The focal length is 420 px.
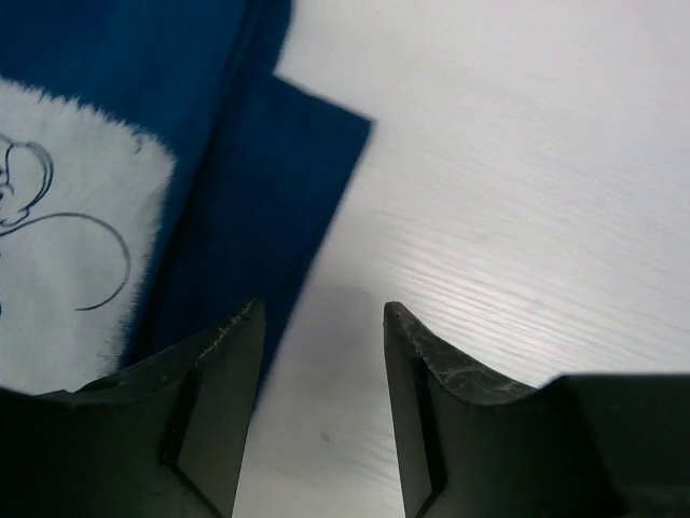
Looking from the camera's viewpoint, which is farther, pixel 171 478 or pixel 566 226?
pixel 566 226

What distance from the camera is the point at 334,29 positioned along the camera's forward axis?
17.2 cm

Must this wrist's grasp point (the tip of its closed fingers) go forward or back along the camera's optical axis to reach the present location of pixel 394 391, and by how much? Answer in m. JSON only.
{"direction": "back", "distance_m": 0.025}

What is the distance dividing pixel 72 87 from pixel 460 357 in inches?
7.45

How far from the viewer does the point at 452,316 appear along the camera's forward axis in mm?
165

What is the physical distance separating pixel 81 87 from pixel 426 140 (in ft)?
0.481

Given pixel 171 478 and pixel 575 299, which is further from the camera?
pixel 575 299

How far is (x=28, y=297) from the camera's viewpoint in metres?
0.176

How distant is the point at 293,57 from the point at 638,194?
0.147 metres

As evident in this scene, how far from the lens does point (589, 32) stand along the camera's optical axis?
0.542ft

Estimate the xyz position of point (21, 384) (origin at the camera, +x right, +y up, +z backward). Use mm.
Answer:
(-132, -51, -175)

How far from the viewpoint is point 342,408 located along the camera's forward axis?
16.7cm

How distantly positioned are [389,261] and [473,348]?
4.7cm

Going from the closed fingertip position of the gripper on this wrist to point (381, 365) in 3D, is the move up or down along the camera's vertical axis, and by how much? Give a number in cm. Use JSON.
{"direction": "down", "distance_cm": 2.3}

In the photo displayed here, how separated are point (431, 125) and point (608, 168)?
0.232 feet

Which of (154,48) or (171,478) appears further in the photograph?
(154,48)

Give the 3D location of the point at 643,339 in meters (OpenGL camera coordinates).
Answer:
(0.118, -0.029, -0.161)

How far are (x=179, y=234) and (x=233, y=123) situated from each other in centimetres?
5.1

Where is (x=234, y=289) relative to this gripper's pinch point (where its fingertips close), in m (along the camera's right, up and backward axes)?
(-0.036, 0.006, -0.022)

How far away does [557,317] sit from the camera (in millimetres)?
163

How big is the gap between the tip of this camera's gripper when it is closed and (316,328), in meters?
0.021

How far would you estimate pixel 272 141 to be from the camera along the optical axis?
0.560 feet

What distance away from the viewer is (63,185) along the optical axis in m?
0.177

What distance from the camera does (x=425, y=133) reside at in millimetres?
168

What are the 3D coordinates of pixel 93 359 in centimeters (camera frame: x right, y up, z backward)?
(-10.1, -4.0, -17.4)
